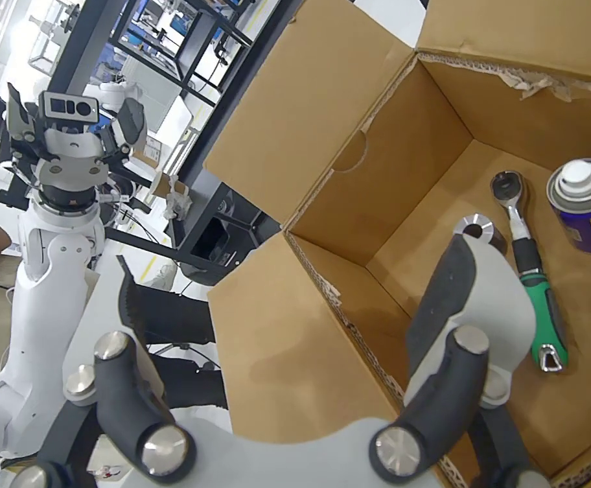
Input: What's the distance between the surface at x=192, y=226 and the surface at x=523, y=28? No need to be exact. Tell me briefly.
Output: Somewhere around 664 mm.
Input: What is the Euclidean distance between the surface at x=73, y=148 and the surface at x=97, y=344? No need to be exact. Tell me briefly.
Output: Close to 335 mm.
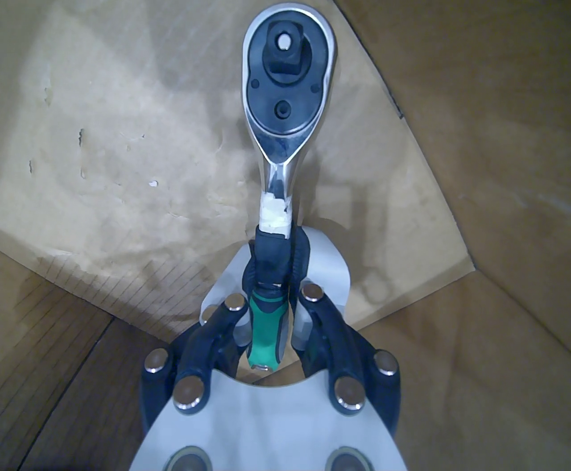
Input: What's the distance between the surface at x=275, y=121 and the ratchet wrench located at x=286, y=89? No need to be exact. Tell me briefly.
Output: Somewhere around 11 mm.
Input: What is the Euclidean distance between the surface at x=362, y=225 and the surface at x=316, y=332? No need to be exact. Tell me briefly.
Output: Close to 80 mm.
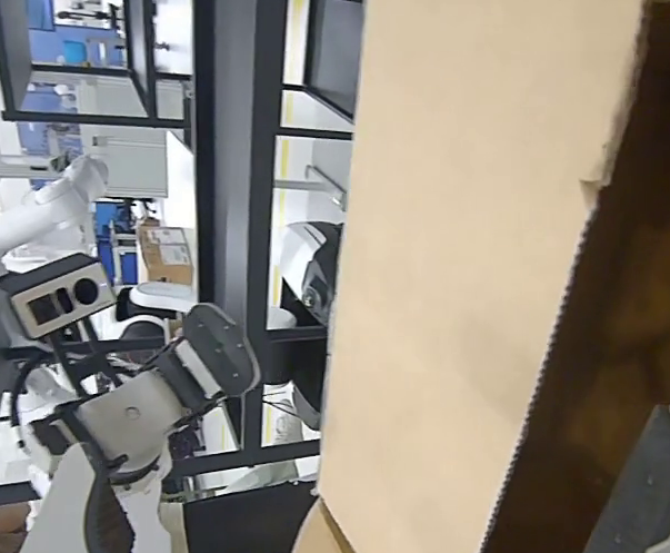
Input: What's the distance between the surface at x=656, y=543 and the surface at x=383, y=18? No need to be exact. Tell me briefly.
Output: Somewhere around 169 mm.
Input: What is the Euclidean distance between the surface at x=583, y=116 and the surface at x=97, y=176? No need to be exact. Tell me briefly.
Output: Close to 1477 mm.
